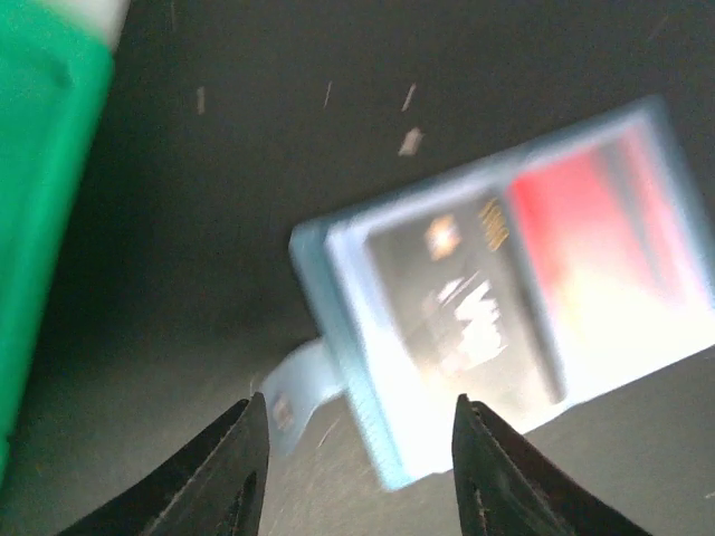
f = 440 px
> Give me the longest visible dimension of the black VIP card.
7.2 cm
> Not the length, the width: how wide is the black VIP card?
4.9 cm
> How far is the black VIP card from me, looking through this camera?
16.0 cm
